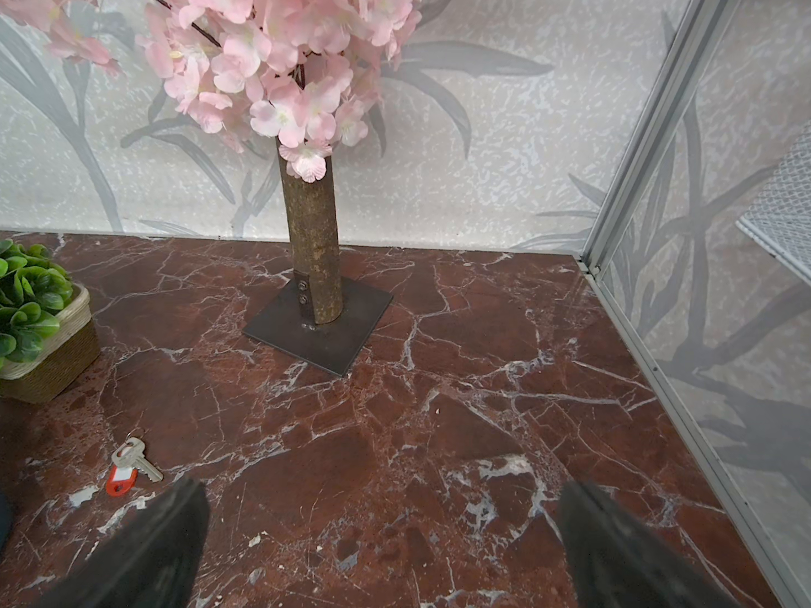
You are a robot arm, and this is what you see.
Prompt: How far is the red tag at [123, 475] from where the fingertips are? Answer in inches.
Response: 13.6in

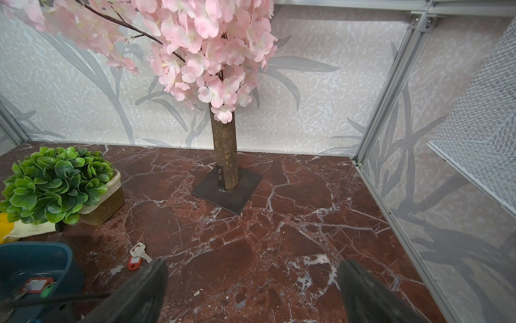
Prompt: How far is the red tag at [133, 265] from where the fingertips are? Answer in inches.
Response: 13.8in

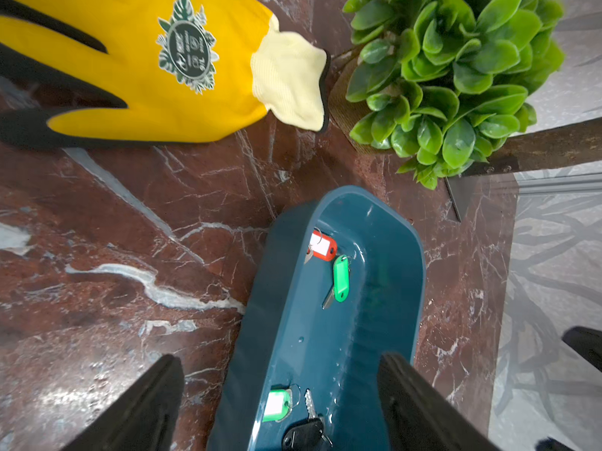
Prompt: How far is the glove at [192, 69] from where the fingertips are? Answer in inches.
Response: 6.4in

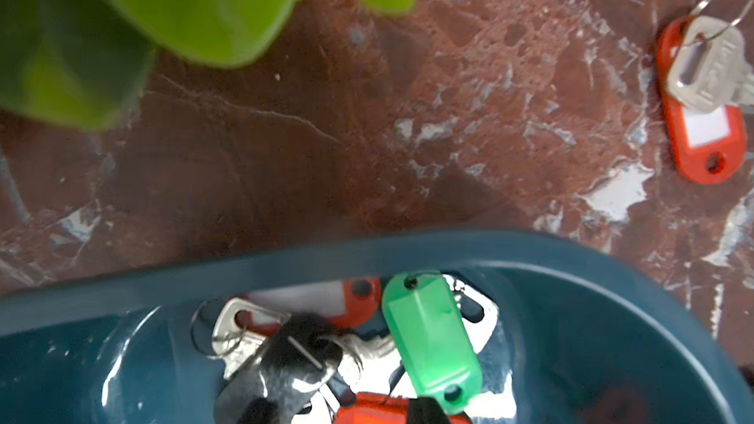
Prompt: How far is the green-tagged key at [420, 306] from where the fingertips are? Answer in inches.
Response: 1.5in

